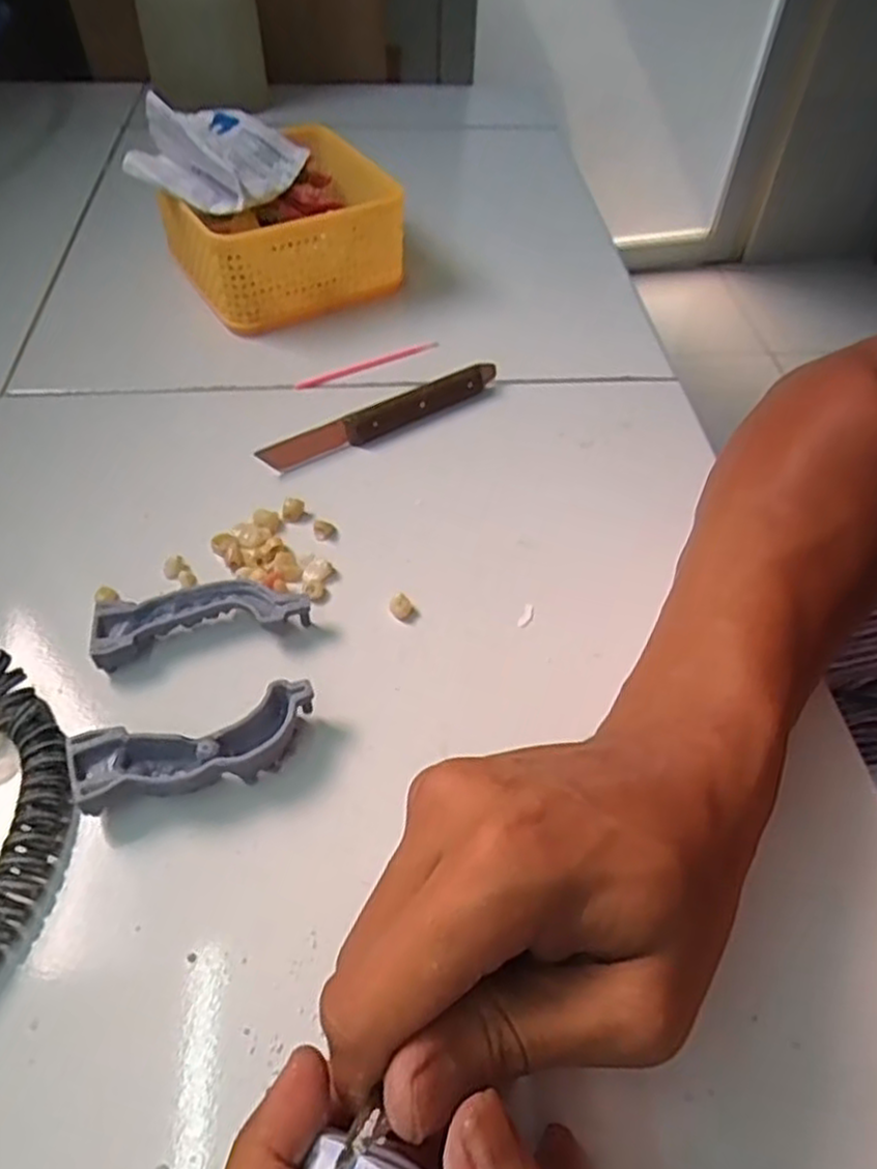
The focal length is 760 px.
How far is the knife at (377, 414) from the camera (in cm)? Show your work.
Edges: (266, 466), (496, 374)
Real size parallel to the image plane ≈ 14.0 cm
Size in pixels = sqrt((496 - 266)^2 + (466 - 374)^2) = 248 px
Distance = focal length * real size / size in pixels = 760 * 14.0 / 248 = 42.9 cm
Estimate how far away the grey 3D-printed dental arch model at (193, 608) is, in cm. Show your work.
Edges: (90, 647), (307, 595)
Real size parallel to the image plane ≈ 9.6 cm
Size in pixels = sqrt((307 - 90)^2 + (647 - 595)^2) = 223 px
Distance = focal length * real size / size in pixels = 760 * 9.6 / 223 = 32.7 cm
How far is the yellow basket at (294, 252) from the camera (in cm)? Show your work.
Edges: (192, 284), (399, 184)
Real size parallel to the image plane ≈ 15.4 cm
Size in pixels = sqrt((399 - 192)^2 + (284 - 184)^2) = 230 px
Distance = focal length * real size / size in pixels = 760 * 15.4 / 230 = 50.9 cm
